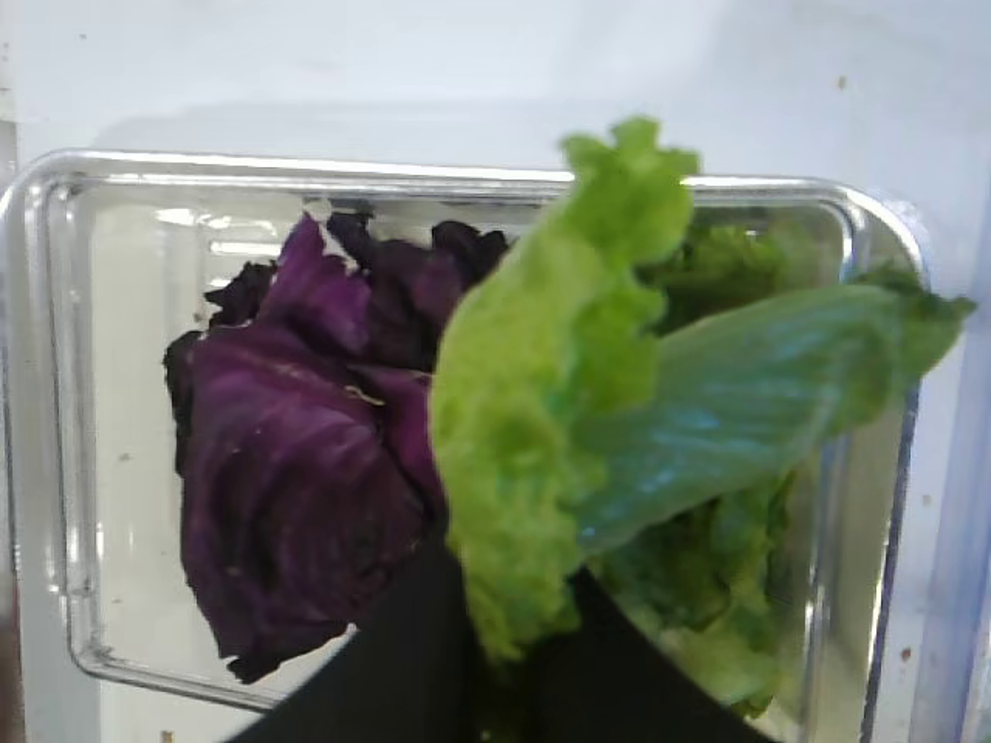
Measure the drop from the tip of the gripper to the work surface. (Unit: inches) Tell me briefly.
I'd estimate 3.9 inches.
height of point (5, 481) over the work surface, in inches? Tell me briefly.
It's 0.9 inches up.
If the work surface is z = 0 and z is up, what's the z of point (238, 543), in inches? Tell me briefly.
It's 1.8 inches up.
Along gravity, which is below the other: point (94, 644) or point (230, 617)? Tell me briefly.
Point (94, 644) is lower.
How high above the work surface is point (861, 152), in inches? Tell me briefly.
It's 0.0 inches up.
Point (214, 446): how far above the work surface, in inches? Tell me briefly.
Its height is 1.9 inches.
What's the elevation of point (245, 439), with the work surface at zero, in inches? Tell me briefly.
It's 1.8 inches up.
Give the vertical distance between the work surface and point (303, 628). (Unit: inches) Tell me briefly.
It's 1.5 inches up.
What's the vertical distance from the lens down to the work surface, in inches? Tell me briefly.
It's 8.2 inches up.
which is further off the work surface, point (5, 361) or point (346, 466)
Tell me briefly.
It's point (346, 466).
